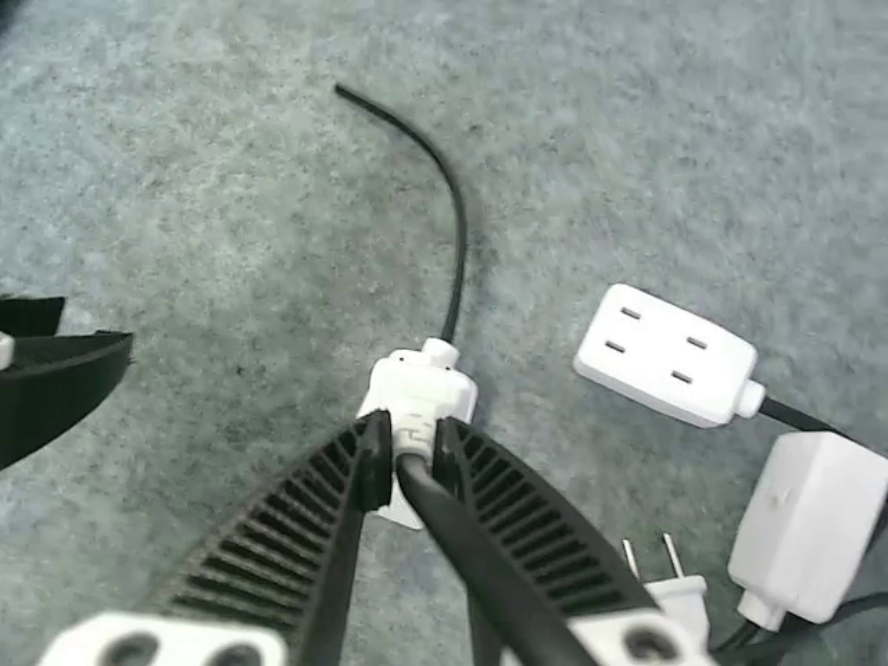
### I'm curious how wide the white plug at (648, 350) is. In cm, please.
3.1

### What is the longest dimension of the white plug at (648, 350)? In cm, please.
5.7

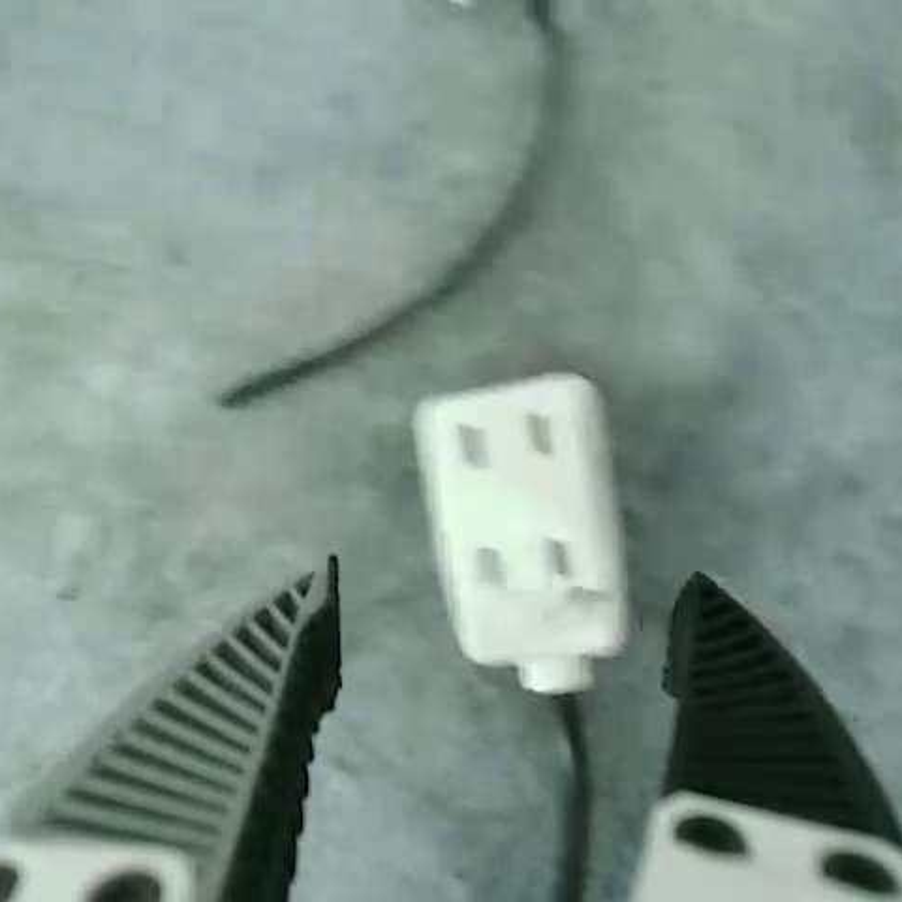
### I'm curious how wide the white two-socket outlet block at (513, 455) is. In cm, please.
3.2

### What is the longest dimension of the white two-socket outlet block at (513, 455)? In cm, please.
5.4

